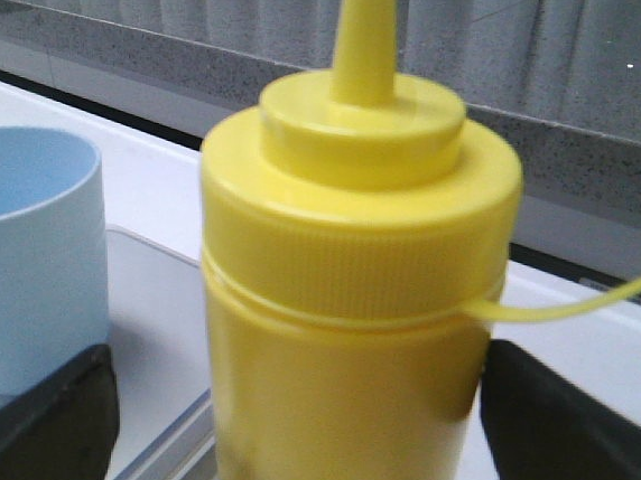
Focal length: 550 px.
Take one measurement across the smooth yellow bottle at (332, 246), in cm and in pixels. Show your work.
Real size ≈ 5.6 cm
Endpoints: (204, 246), (507, 246)
Apparent size = 507 - 204 = 303 px
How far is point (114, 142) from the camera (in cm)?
51.2
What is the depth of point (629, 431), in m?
0.08
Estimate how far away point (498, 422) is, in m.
0.11
